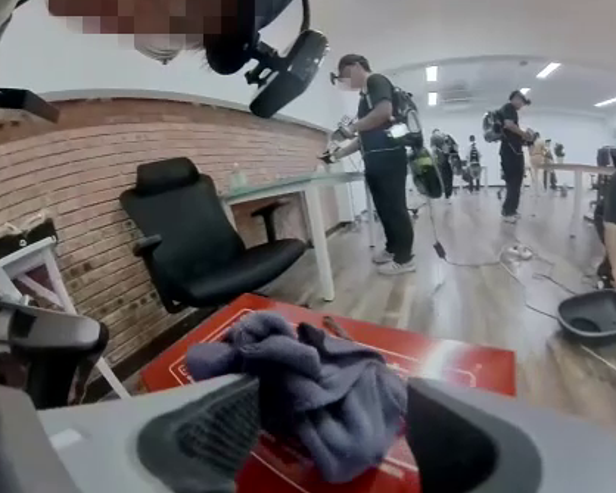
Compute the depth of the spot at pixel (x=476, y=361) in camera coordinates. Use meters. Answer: 0.140 metres
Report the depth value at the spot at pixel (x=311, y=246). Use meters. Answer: 2.599 metres
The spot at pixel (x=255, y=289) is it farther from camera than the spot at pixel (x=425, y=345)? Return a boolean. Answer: True
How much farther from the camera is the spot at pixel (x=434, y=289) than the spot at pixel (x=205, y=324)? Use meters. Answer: 0.917 metres
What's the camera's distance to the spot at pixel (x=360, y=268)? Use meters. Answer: 1.755 metres
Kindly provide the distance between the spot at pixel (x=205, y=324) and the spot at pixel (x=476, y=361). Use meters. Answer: 0.323 metres
